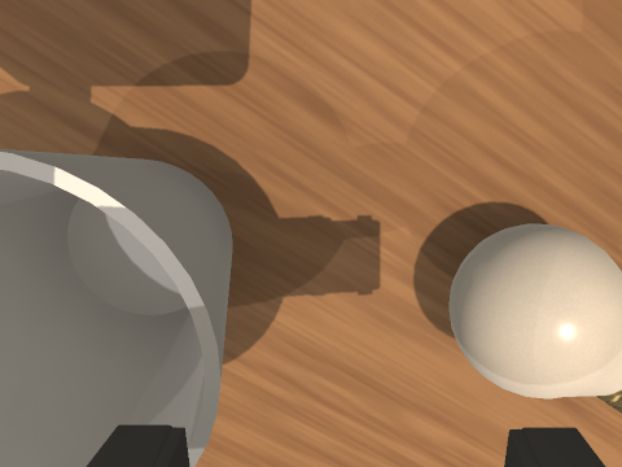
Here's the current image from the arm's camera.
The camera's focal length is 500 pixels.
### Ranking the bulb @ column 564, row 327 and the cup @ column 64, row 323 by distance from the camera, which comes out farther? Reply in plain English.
the cup

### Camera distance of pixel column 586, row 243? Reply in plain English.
It's 0.138 metres away.

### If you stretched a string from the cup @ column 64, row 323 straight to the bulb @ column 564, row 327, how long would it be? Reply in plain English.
I get 0.148 metres.

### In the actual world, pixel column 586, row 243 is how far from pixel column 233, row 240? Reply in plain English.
roughly 0.113 metres

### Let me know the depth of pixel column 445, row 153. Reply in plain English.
About 0.167 metres from the camera.

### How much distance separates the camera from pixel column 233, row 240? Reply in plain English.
Maybe 0.177 metres.

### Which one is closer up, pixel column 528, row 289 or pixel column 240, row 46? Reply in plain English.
Pixel column 528, row 289 is closest.

